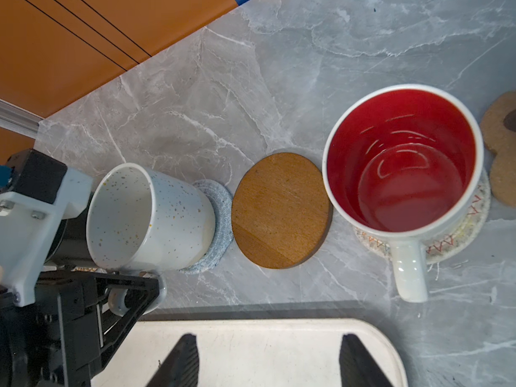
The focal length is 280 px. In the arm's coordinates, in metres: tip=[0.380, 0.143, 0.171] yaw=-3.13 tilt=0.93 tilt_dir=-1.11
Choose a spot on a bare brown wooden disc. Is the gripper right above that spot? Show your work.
Bare brown wooden disc: pixel (279, 208)
Going straight down, the gripper lands at: (370, 316)
Gap right in the image: about -0.073 m
Gap up in the image: about 0.091 m
Image right, in the arm's axes = (cos(yaw), sin(yaw)) = (cos(-3.13), sin(-3.13)) = (-1.000, -0.012)
Image up, in the arm's axes = (-sin(yaw), cos(yaw)) = (0.012, -1.000)
Move = gap right * image right + gap up * image up = -0.073 * (-1.000, -0.012) + 0.091 * (0.012, -1.000) = (0.074, -0.090) m
Goal = tip + move = (0.380, 0.143) + (0.074, -0.090) = (0.454, 0.053) m
Distance to move = sqrt(0.074^2 + (-0.090)^2) = 0.117 m
Lined up (within 0.02 m)? 0.117 >= 0.02, so no
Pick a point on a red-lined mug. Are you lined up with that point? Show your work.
Red-lined mug: pixel (401, 170)
Going straight down, the gripper lands at: (370, 316)
Gap right in the image: about 0.039 m
Gap up in the image: about 0.105 m
Image right, in the arm's axes = (cos(yaw), sin(yaw)) = (cos(-3.13), sin(-3.13)) = (-1.000, -0.012)
Image up, in the arm's axes = (-sin(yaw), cos(yaw)) = (0.012, -1.000)
Move = gap right * image right + gap up * image up = 0.039 * (-1.000, -0.012) + 0.105 * (0.012, -1.000) = (-0.038, -0.105) m
Goal = tip + move = (0.380, 0.143) + (-0.038, -0.105) = (0.342, 0.038) m
Distance to move = sqrt((-0.038)^2 + (-0.105)^2) = 0.112 m
Lined up (within 0.02 m)? 0.112 >= 0.02, so no
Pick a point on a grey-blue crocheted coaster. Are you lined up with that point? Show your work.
Grey-blue crocheted coaster: pixel (220, 223)
Going straight down, the gripper lands at: (370, 316)
Gap right in the image: about -0.148 m
Gap up in the image: about 0.086 m
Image right, in the arm's axes = (cos(yaw), sin(yaw)) = (cos(-3.13), sin(-3.13)) = (-1.000, -0.012)
Image up, in the arm's axes = (-sin(yaw), cos(yaw)) = (0.012, -1.000)
Move = gap right * image right + gap up * image up = -0.148 * (-1.000, -0.012) + 0.086 * (0.012, -1.000) = (0.149, -0.084) m
Goal = tip + move = (0.380, 0.143) + (0.149, -0.084) = (0.529, 0.059) m
Distance to move = sqrt(0.149^2 + (-0.084)^2) = 0.171 m
Lined up (within 0.02 m)? 0.171 >= 0.02, so no
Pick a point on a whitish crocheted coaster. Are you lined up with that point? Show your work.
Whitish crocheted coaster: pixel (466, 229)
Going straight down, the gripper lands at: (370, 316)
Gap right in the image: about 0.075 m
Gap up in the image: about 0.057 m
Image right, in the arm's axes = (cos(yaw), sin(yaw)) = (cos(-3.13), sin(-3.13)) = (-1.000, -0.012)
Image up, in the arm's axes = (-sin(yaw), cos(yaw)) = (0.012, -1.000)
Move = gap right * image right + gap up * image up = 0.075 * (-1.000, -0.012) + 0.057 * (0.012, -1.000) = (-0.074, -0.058) m
Goal = tip + move = (0.380, 0.143) + (-0.074, -0.058) = (0.306, 0.085) m
Distance to move = sqrt((-0.074)^2 + (-0.058)^2) = 0.094 m
Lined up (within 0.02 m)? 0.094 >= 0.02, so no
